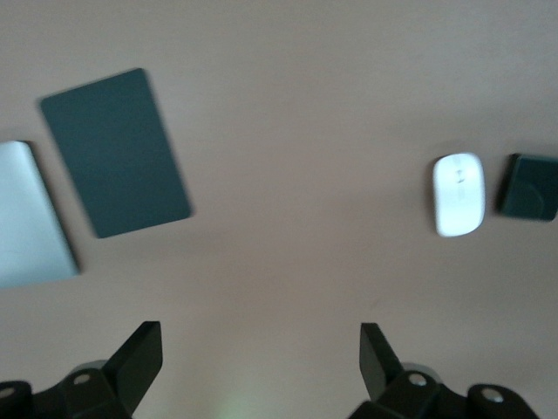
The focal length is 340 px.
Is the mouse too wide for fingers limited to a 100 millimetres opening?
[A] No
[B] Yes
A
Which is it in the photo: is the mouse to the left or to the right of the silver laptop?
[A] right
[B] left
A
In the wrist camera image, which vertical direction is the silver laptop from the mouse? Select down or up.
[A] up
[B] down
B
